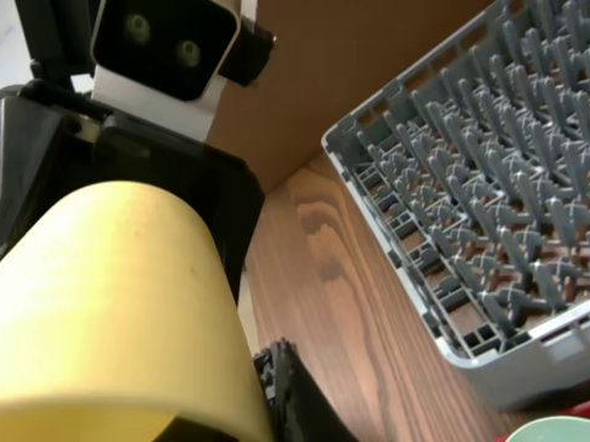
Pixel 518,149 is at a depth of 0.57 m.
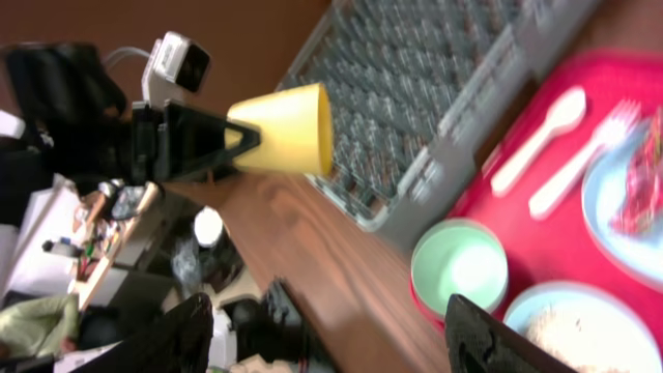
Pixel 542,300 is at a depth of 0.35 m.
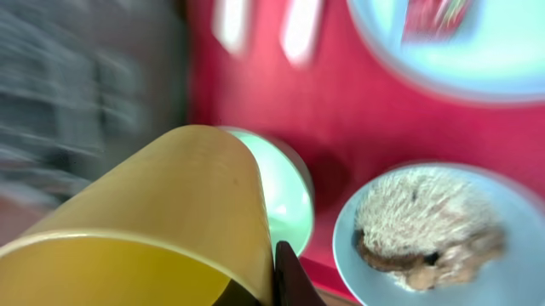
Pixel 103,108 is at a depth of 0.20 m.
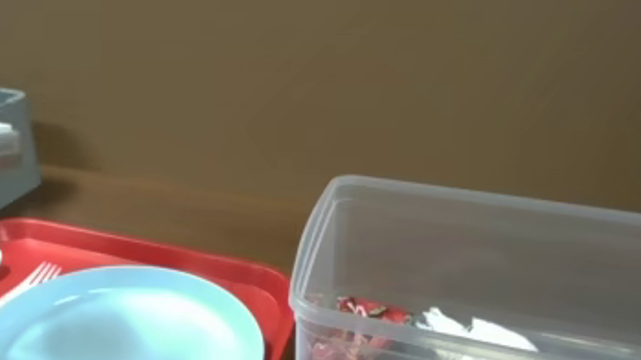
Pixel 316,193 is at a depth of 0.64 m.
